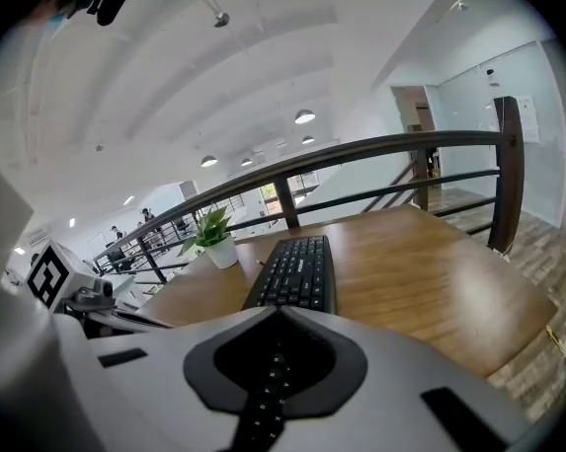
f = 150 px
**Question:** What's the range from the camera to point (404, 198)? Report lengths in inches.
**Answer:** 72.7

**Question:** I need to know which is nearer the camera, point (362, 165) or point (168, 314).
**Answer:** point (168, 314)

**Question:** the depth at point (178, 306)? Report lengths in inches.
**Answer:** 13.1

